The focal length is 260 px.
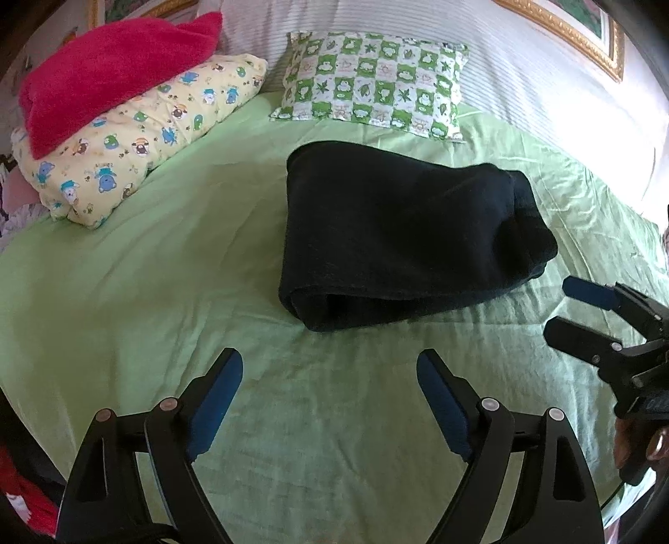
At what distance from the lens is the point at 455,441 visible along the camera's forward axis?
6.5cm

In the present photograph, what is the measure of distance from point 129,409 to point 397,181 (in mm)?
256

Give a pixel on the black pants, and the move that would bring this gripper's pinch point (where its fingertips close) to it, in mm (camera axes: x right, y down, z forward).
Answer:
(401, 234), offset (45, -63, 25)

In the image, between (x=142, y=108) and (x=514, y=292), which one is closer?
(x=514, y=292)

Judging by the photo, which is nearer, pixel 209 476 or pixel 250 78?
pixel 209 476

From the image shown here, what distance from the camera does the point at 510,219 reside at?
0.567 feet

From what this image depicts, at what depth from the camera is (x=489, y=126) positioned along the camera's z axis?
38.0 cm

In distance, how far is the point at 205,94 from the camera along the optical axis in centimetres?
32.9

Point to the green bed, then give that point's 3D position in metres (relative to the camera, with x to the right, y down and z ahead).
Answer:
[167, 272], at (-0.143, -0.005, 0.194)

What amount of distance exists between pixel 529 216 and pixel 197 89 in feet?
1.682

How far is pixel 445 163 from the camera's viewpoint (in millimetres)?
336

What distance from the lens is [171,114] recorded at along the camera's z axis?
0.293 m

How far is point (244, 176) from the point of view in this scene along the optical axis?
286mm

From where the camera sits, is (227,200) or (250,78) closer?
(227,200)

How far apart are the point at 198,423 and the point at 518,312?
25.0 centimetres

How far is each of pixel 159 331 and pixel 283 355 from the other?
0.098 m

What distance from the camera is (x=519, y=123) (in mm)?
375

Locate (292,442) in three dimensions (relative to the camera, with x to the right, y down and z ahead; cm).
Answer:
(-2.1, 9.2, 12.3)

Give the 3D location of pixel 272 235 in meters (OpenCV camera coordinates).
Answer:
(-0.051, -0.039, 0.226)

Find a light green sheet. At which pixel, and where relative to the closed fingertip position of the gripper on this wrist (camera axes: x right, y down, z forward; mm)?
(167,293), offset (-133, -23, 50)
